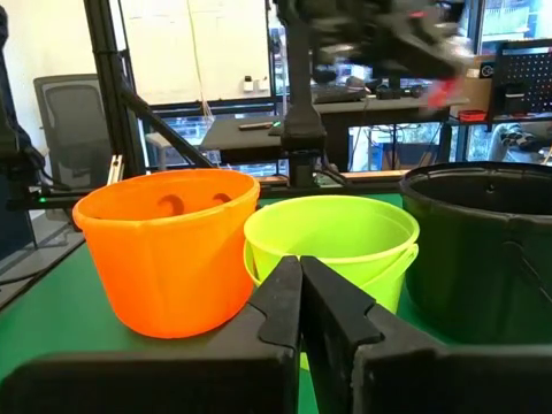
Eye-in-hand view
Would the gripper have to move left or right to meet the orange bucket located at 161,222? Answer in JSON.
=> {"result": "left"}
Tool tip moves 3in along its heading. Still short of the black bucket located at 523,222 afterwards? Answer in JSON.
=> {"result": true}
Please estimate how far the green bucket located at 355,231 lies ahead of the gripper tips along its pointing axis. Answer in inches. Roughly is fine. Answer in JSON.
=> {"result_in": 10}
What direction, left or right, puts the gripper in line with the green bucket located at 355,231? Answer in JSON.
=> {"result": "right"}
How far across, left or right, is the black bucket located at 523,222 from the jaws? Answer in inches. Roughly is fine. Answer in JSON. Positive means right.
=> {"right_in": 6}
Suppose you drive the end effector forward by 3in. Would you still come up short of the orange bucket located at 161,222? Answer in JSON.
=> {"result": true}
